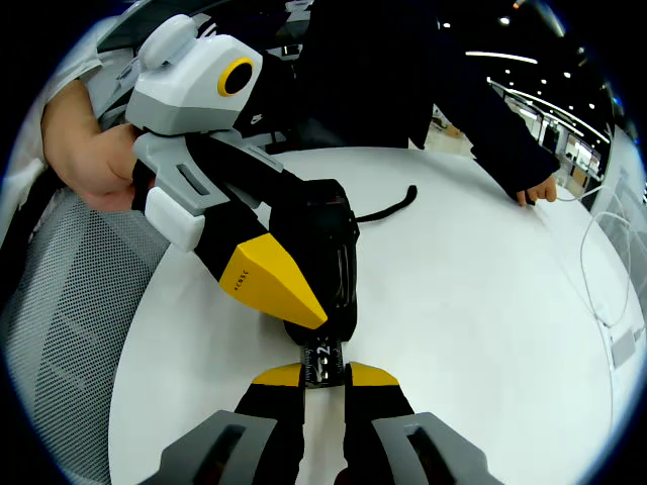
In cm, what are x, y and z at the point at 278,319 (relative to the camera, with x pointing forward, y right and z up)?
(16.0, -3.8, -4.9)

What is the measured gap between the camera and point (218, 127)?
0.12 metres

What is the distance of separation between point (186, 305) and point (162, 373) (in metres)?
0.07

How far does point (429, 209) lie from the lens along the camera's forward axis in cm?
24.5

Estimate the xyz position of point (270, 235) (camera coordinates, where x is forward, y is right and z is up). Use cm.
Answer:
(9.4, -2.5, 0.9)

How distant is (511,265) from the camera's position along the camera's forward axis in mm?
173

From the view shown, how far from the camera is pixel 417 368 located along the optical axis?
0.12 metres

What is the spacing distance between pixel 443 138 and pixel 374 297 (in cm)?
342.9

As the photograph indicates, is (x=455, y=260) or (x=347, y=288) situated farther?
(x=455, y=260)

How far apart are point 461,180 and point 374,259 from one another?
0.26m

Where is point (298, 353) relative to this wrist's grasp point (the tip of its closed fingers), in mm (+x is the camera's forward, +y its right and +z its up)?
(14, -24, -6)

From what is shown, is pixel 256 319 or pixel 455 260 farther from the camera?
pixel 455 260

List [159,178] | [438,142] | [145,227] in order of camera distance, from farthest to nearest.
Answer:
1. [438,142]
2. [145,227]
3. [159,178]

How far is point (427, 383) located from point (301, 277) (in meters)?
0.11

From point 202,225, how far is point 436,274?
181 millimetres

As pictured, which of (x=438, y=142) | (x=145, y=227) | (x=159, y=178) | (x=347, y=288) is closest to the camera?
(x=159, y=178)

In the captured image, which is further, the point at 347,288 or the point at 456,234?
the point at 456,234

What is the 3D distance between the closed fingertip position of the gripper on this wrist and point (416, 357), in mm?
59

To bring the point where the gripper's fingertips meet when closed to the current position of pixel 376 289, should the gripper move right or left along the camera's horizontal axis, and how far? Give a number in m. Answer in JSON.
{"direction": "right", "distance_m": 0.037}

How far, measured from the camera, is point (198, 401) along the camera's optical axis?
107mm

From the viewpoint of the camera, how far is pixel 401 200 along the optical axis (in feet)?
0.87

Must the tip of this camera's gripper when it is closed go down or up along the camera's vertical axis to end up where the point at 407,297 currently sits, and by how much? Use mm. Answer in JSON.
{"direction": "up", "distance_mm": 29}

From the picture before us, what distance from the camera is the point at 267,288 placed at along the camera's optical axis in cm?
8.4

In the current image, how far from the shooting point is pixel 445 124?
9.541 ft

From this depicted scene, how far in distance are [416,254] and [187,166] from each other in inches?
7.69

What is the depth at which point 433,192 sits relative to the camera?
0.28 metres

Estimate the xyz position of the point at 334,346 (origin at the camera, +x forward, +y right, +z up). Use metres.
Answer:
(0.122, 0.004, -0.054)
